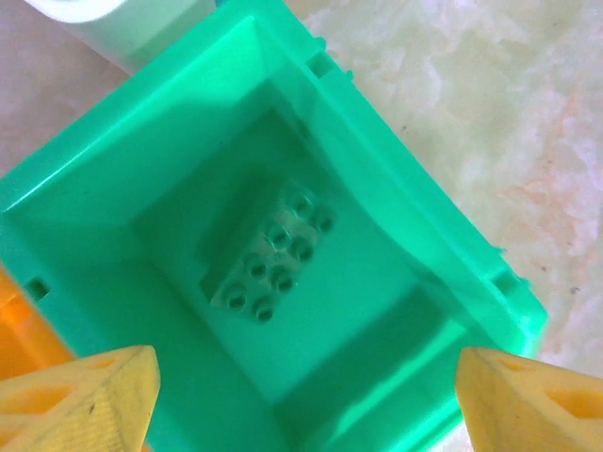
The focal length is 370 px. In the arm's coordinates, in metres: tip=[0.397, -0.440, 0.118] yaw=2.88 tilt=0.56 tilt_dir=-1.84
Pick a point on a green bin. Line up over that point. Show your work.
Green bin: pixel (405, 201)
Going straight down, the gripper lands at: (306, 294)
Gap right in the picture ≈ 0.033 m
Gap up in the picture ≈ 0.040 m
Picture right, in the arm's axes = (cos(yaw), sin(yaw)) = (cos(2.88), sin(2.88)) = (-0.966, 0.259)
Picture up, in the arm's axes = (-sin(yaw), cos(yaw)) = (-0.259, -0.966)
Move = gap right * picture right + gap up * picture up = 0.033 * (-0.966, 0.259) + 0.040 * (-0.259, -0.966) = (-0.042, -0.030) m
New position = tip + move = (0.397, -0.440) + (-0.042, -0.030) = (0.355, -0.470) m
Length of the move = sqrt((-0.042)^2 + (-0.030)^2) = 0.052 m
Lined up before the move (within 0.02 m)? 0.052 >= 0.02, so no
